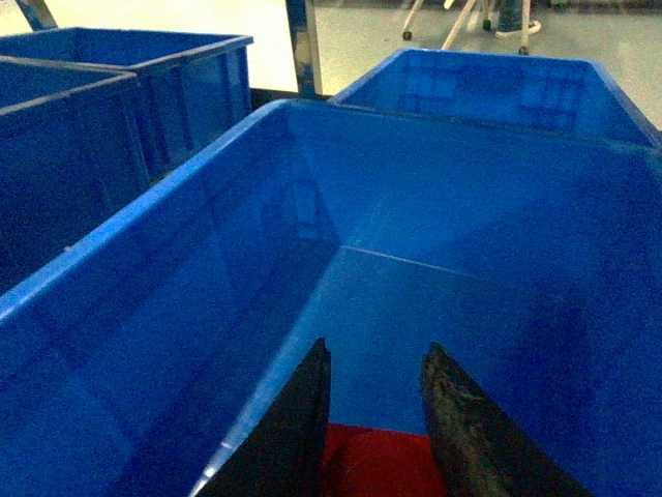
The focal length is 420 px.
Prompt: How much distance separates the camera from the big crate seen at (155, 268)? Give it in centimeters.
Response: Maybe 27.0 cm.

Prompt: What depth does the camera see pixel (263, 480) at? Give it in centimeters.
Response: Roughly 6.0 cm.

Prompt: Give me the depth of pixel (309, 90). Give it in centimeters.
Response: 84.8 cm, roughly.

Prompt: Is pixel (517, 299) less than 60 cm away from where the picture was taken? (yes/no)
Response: Yes.

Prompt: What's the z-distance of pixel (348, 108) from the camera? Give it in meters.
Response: Estimated at 0.375 m.

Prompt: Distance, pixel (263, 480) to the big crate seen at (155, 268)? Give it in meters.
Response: About 0.237 m apart.

